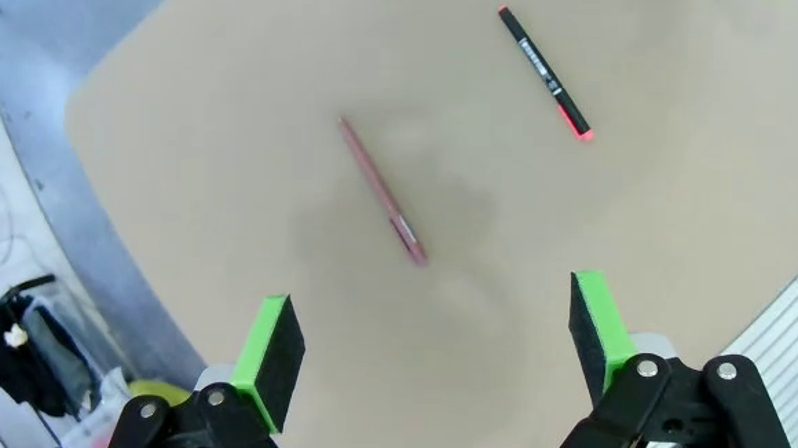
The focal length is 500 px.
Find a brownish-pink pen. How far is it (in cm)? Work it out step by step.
Position in the image: (381, 190)
Endpoints: (340, 119), (423, 264)
Span in the image = sqrt((423 - 340)**2 + (264 - 119)**2) = 167 px
True span ~ 14.1 cm
Distance from the camera = focal length * true span / span in the image = 500 * 14.1 / 167 = 42.2 cm
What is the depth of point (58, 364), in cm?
122.3
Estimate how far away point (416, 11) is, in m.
0.421
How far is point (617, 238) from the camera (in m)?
0.421
